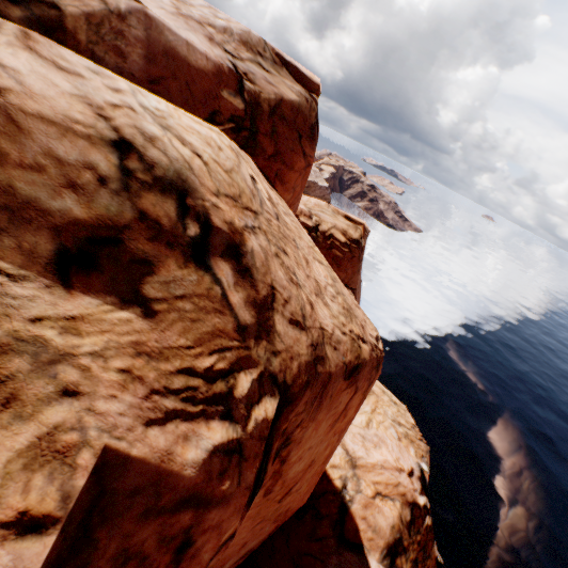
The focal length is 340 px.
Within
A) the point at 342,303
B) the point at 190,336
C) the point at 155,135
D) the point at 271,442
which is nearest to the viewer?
the point at 190,336

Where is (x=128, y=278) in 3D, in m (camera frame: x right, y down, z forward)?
(-1.79, -0.07, 4.07)

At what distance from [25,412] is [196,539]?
232 centimetres

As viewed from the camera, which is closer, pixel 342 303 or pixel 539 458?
pixel 342 303

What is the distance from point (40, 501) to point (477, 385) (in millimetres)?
64731

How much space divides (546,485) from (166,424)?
5691 centimetres

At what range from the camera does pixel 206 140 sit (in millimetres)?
6437

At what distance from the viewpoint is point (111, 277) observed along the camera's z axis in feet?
12.9

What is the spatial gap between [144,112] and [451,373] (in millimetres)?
61044

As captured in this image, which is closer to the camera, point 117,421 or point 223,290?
point 117,421

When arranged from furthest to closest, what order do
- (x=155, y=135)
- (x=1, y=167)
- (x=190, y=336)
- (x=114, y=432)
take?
(x=155, y=135)
(x=190, y=336)
(x=1, y=167)
(x=114, y=432)

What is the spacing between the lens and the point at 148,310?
4.17 metres

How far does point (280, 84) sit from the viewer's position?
12.6m

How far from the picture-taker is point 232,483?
415 cm

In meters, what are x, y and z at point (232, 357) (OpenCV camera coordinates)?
(-0.74, 1.06, 5.05)

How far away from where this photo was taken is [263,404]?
5216mm

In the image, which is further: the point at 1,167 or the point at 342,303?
the point at 342,303

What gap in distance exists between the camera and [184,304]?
458 cm

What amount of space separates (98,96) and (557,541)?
53543mm

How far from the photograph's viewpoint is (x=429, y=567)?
1416 centimetres

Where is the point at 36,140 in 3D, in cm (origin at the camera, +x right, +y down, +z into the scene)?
(-256, -150, 368)

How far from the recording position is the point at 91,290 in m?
3.79

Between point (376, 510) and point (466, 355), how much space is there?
192 feet
